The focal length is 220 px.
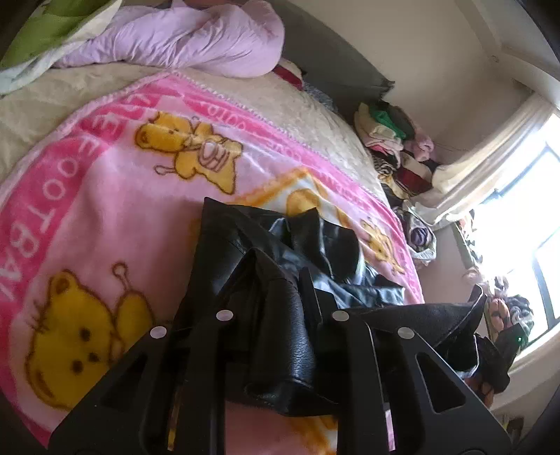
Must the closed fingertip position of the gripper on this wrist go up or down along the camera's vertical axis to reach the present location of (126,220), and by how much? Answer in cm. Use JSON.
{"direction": "up", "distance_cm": 3.7}

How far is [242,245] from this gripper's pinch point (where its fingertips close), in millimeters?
121

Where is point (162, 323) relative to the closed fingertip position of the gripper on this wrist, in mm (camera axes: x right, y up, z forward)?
(-119, -68, 49)

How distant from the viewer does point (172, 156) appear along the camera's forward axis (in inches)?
12.12

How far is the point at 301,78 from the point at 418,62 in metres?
1.372

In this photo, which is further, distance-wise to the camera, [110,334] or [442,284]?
[442,284]

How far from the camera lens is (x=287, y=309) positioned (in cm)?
8.2

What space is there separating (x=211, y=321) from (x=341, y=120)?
1.749 meters

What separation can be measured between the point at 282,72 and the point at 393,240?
1346 millimetres

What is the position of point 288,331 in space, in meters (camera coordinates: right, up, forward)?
(0.003, -0.040, 0.072)

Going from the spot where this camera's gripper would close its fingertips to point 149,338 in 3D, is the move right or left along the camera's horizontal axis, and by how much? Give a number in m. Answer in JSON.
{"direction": "left", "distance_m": 0.049}

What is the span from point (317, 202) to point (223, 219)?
0.289 meters

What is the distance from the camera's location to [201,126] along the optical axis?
0.392 metres

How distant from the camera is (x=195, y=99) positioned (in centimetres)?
42.7

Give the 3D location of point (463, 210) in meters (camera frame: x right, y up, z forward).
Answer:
(1.697, 0.119, 1.457)

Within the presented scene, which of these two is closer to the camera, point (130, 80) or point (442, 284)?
point (130, 80)

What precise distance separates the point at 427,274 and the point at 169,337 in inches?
83.13

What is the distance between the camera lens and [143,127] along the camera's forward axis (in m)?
0.283

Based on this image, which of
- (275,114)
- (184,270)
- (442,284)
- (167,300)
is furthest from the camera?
(442,284)

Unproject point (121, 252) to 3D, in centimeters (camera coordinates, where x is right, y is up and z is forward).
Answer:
(-17.0, -3.2, 18.5)

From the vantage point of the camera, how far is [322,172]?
62.2cm

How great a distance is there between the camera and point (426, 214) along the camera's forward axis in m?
1.605

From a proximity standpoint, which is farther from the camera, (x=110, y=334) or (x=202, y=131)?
(x=202, y=131)

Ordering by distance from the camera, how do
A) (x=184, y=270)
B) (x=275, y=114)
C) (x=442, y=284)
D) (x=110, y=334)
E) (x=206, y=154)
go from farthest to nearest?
(x=442, y=284), (x=275, y=114), (x=206, y=154), (x=184, y=270), (x=110, y=334)

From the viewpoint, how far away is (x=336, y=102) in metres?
1.673

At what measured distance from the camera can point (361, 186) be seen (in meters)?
0.810

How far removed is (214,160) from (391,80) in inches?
86.95
